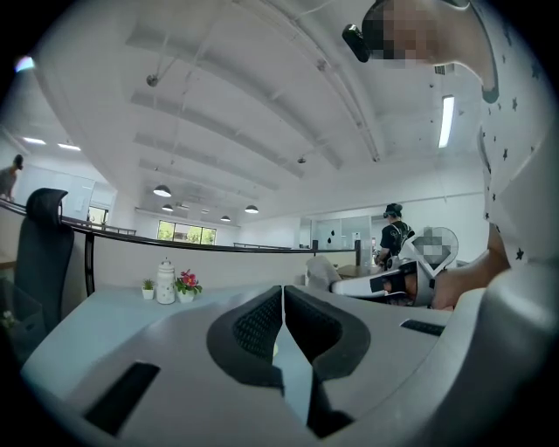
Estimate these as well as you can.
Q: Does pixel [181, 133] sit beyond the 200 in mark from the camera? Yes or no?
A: no
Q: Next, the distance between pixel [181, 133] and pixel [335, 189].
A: Around 4879 mm, point to point.
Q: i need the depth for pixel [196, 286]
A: Close to 494 mm.
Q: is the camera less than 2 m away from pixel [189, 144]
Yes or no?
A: no
